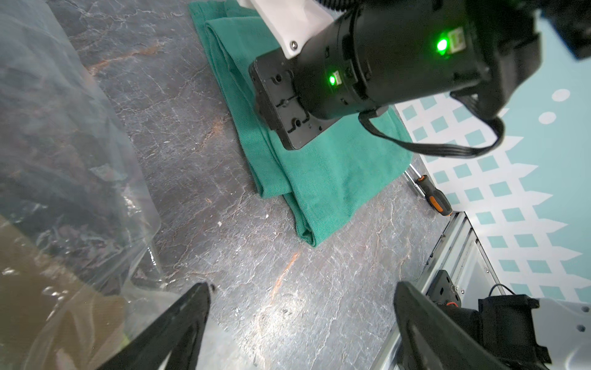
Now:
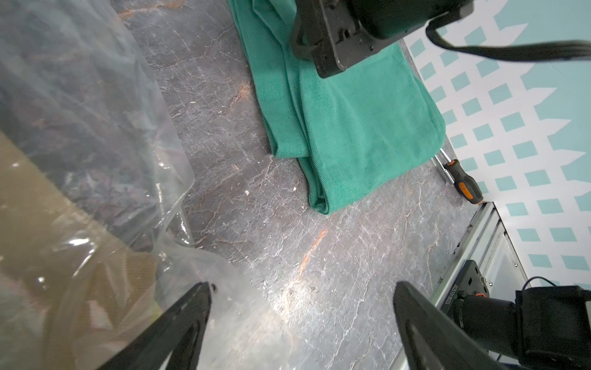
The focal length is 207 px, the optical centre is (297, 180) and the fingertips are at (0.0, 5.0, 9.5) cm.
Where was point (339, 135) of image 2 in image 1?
[318, 173]
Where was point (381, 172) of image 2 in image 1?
[358, 198]
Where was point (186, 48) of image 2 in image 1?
[161, 91]
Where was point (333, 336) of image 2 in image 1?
[305, 356]
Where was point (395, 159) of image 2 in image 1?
[370, 182]
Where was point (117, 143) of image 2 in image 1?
[85, 199]
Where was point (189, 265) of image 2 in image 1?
[156, 304]
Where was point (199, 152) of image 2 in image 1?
[172, 189]
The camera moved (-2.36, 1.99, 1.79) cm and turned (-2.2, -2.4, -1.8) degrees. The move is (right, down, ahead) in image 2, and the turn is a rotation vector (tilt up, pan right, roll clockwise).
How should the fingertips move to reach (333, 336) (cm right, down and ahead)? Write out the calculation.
In image 1: (305, 356)
Lens distortion: small
Without the rotation = (305, 356) rotated by (2.2, 2.4, 1.8) degrees = (308, 343)
Disparity in x = 308 - 333 = -25 px
Pixels from centre = 308 - 297 = 11 px
Depth = (focal length · move right - pixels from centre · move ahead) / disparity = (207 · (-2.36) - 11 · 1.79) / (-25) = (-488.52 - 19.69) / (-25) = -508.21 / (-25) = 20.3 cm
Right of the camera ≈ 3.5 cm
Down from the camera ≈ 14.4 cm
From the fingertips = (right, down, depth) - fingertips = (3.5, 14.4, 20.3) - (0.0, 5.0, 9.5) = (3.5, 9.4, 10.8) cm
If I closed now, would that point be between the fingertips? no
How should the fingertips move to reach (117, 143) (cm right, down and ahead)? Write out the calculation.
In image 1: (85, 199)
Lens distortion: small, but non-square pixels can throw off triangulation
Estimated depth ≈ 15.5 cm
Right of the camera ≈ -13.5 cm
Down from the camera ≈ -2.6 cm
From the fingertips = (right, down, depth) - fingertips = (-13.5, -2.6, 15.5) - (0.0, 5.0, 9.5) = (-13.5, -7.6, 6.0) cm
If I closed now, would that point be between the fingertips? no
